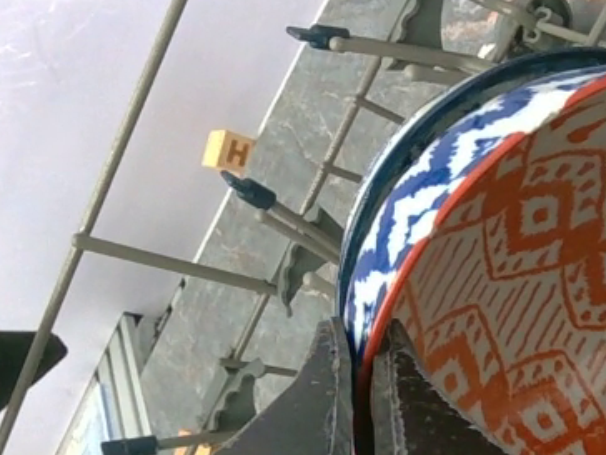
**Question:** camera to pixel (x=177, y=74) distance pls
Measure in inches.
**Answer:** Roughly 23.1 inches

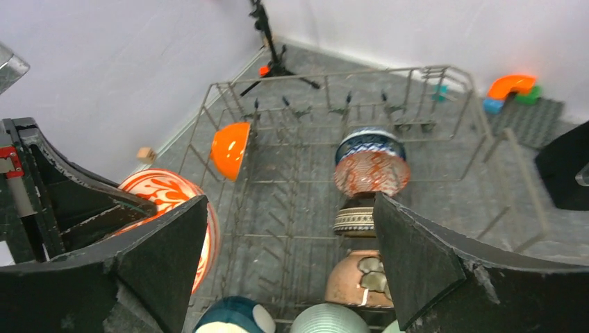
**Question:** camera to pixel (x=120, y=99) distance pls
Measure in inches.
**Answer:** Roughly 26.9 inches

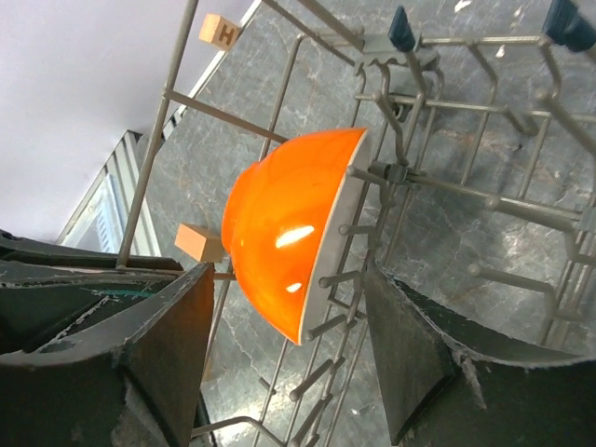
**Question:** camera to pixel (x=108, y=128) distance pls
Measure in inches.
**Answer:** Roughly 22.1 inches

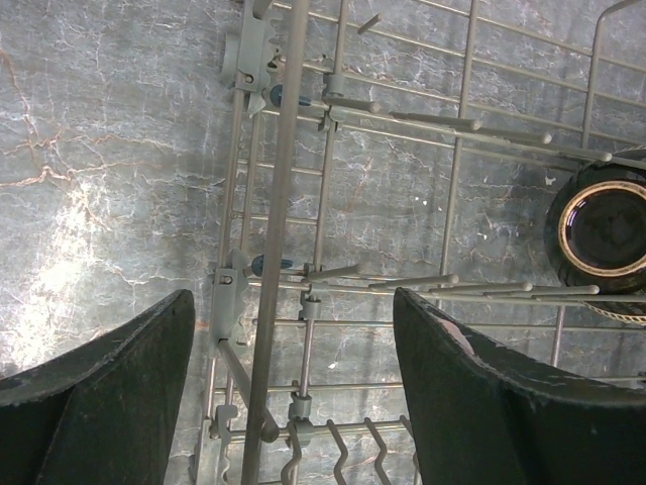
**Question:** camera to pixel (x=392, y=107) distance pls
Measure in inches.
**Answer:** Roughly 11.9 inches

